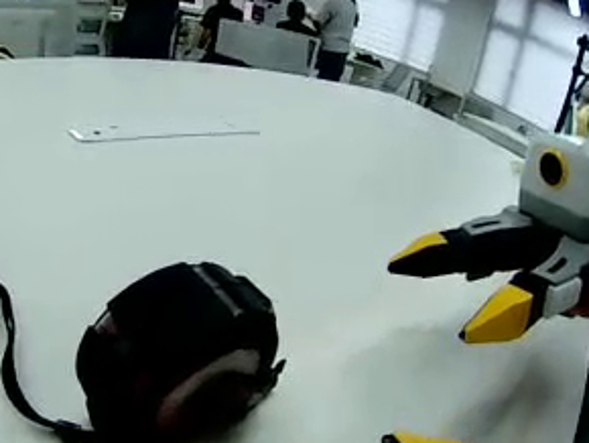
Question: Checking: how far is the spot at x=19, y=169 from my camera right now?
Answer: 35.7 centimetres.

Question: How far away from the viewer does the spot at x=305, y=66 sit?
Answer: 205.8 centimetres.

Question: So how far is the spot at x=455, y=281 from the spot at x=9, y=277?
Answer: 41.0 centimetres.

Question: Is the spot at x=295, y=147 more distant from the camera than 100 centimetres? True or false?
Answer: False.

